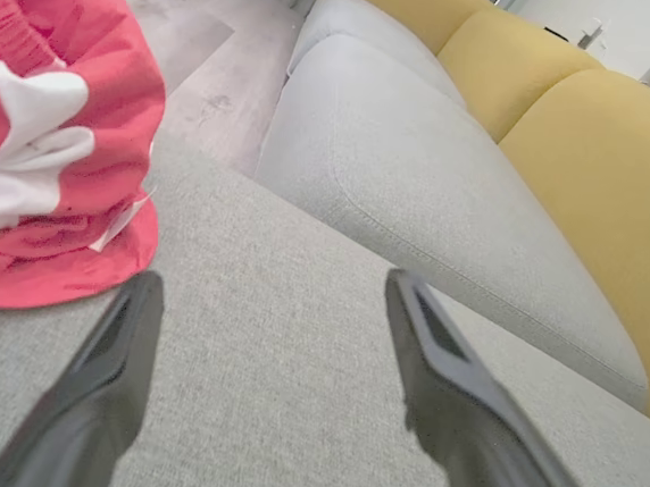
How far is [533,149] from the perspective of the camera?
152.0 centimetres

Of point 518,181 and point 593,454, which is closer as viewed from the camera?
point 593,454

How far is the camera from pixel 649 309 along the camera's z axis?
0.912m

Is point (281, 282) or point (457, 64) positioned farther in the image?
point (457, 64)

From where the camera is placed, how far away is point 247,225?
356 millimetres

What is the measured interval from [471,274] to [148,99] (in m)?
0.495

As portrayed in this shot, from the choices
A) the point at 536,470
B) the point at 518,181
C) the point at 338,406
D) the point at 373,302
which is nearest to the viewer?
the point at 536,470

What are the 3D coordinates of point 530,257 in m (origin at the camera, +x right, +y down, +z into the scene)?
(0.278, 0.019, 0.782)

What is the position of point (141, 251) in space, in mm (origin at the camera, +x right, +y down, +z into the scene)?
(-87, 4, 257)

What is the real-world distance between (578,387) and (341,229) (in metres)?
0.283

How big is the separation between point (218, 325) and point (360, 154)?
0.510 m

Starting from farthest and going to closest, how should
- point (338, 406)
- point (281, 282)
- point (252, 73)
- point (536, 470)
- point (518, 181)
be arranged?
1. point (252, 73)
2. point (518, 181)
3. point (281, 282)
4. point (338, 406)
5. point (536, 470)

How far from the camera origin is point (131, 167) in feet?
0.811

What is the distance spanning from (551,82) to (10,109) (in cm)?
174.0

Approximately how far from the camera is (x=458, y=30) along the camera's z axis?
2711 mm

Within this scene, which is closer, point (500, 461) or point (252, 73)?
point (500, 461)

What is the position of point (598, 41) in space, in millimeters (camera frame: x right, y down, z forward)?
(1038, -772, 2195)

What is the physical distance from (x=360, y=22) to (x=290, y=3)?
184.8cm

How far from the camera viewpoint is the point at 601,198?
3.833 ft

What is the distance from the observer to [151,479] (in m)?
0.185

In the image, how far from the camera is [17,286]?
204 mm

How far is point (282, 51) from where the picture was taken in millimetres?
2486

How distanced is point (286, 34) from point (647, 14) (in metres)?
1.565
